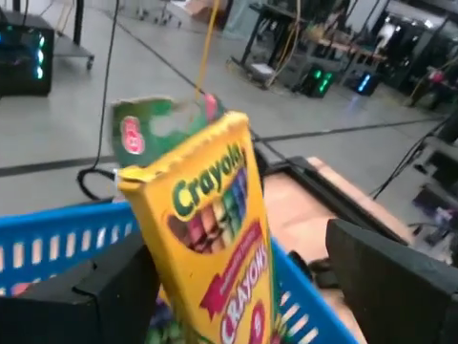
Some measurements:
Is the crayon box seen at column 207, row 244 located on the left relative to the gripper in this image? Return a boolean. True
